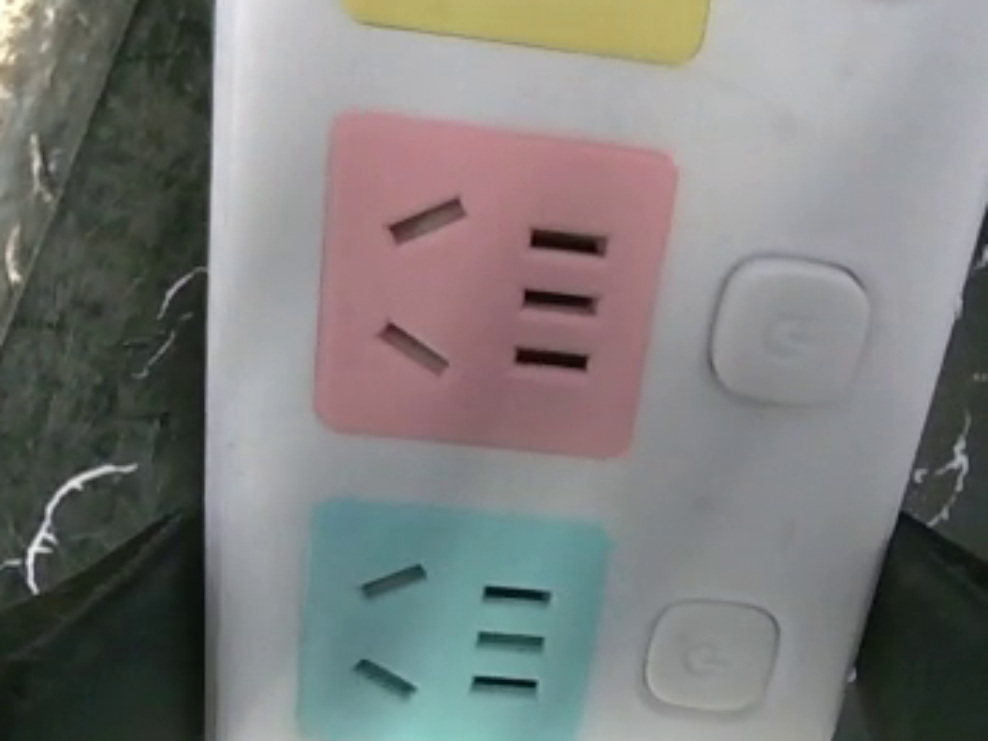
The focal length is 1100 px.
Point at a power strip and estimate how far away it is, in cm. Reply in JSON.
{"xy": [630, 4], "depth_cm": 9.5}
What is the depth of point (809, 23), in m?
0.097
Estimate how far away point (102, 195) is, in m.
0.137
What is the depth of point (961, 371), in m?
0.150
